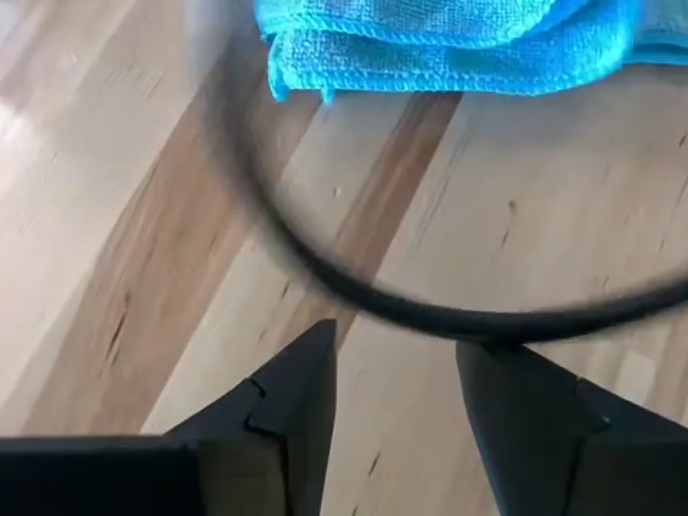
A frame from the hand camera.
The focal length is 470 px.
What's the z-distance of the towel at (x=445, y=36) from the camera? 14.5 centimetres
Please give distance of the spot at pixel (x=177, y=248) from the towel at (x=445, y=36). 11.0 centimetres
distance from camera to the spot at pixel (x=154, y=32)? 17.9 centimetres
how far between the spot at pixel (x=371, y=445) and the spot at pixel (x=389, y=132) 10.1 centimetres
Based on this photo, what's the distance between the spot at pixel (x=277, y=324) and the spot at pixel (x=386, y=195)? 5.5 centimetres
